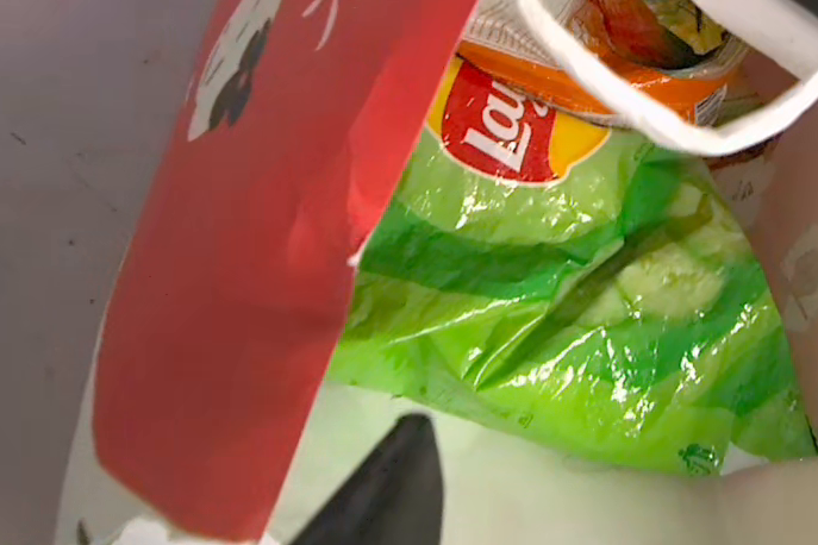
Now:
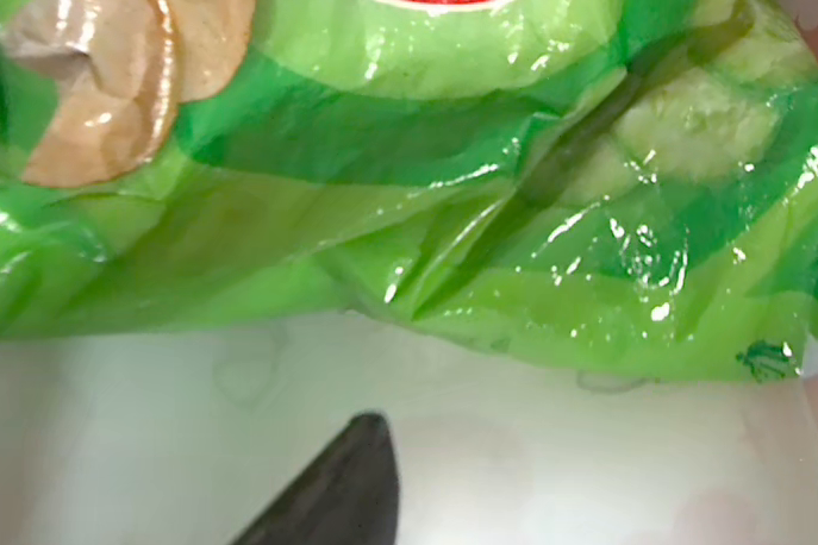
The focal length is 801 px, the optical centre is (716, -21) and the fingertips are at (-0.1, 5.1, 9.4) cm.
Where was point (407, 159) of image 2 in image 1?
[488, 281]
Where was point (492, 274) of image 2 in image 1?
[530, 366]
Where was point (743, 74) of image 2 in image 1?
[703, 250]
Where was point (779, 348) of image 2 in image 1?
[707, 451]
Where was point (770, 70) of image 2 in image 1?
[721, 250]
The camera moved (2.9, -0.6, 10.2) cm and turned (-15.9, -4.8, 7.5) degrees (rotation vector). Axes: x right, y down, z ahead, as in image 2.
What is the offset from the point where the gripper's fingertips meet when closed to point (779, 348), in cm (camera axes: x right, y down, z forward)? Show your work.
Same point in image 1: (707, 451)
Lens distortion: small, but non-square pixels can throw off triangulation
Depth ≈ 19.7 cm
Right of the camera ≈ 1.6 cm
Down from the camera ≈ 8.4 cm
Offset = (right, down, depth) − fingertips = (1.6, 8.4, 19.7) − (-0.1, 5.1, 9.4) = (1.7, 3.3, 10.3) cm
Would the fingertips close on that exact spot? no
